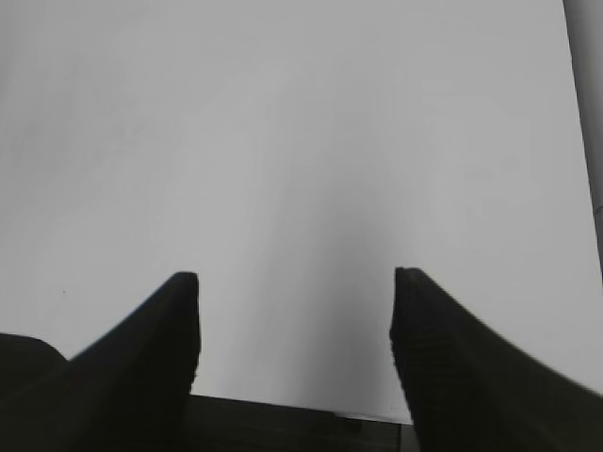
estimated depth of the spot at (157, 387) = 0.09 m
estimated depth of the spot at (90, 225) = 0.38 m
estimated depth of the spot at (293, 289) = 0.37 m
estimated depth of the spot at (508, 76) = 0.47 m
